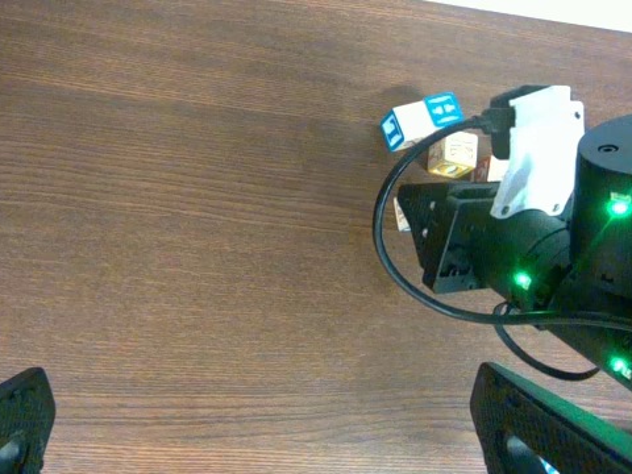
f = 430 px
To aim at the blue-and-white block, where should the TCP go, across and up or down, in millimeters? Use a full sentence.
Answer:
The lateral and vertical move bringing the gripper in line with the blue-and-white block is 130 millimetres right and 2 millimetres up.
Distance from the jaw tips to the blue-and-white block along the approach axis, in millimeters? Use a full sentence.
Answer:
The along-axis distance from the fingertips to the blue-and-white block works out to 309 millimetres.
